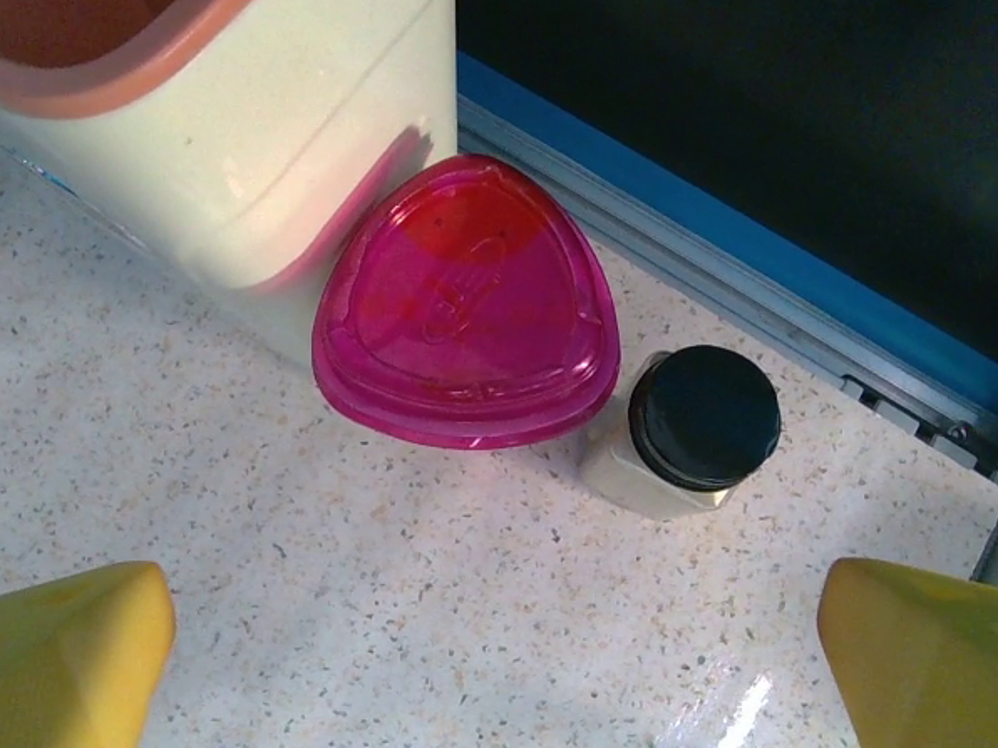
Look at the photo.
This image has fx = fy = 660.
If a text caption were centered exactly between the black-capped jar near column 700, row 422 and the pink lid near column 466, row 305, on which side of the caption would the black-capped jar near column 700, row 422 be: left or right?
right
If this image is rotated 90 degrees clockwise, would the black-capped jar near column 700, row 422 end up above or below the gripper?
below
In top-left-origin pixel coordinates, would checking whether the y of the pink lid near column 466, row 305 is below the y of the black-capped jar near column 700, row 422 numerically return true?
yes
